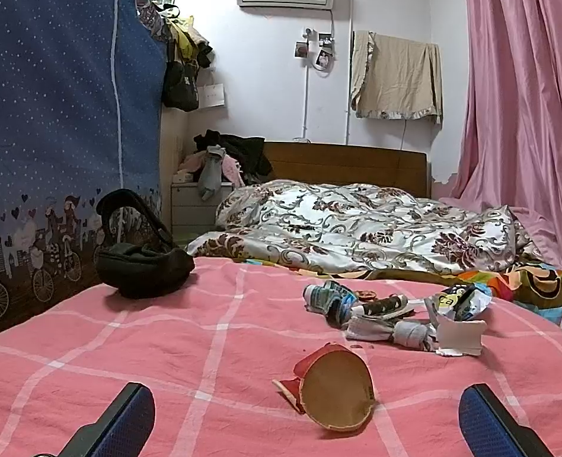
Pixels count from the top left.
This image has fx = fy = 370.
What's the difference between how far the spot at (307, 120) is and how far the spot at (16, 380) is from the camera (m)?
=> 2.69 m
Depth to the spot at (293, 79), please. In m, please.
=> 2.81 m
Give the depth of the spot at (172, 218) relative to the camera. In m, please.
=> 2.40 m
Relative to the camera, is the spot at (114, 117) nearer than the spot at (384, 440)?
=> no
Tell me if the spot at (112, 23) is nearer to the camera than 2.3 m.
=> yes
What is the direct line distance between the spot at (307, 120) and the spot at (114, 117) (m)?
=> 1.84 m
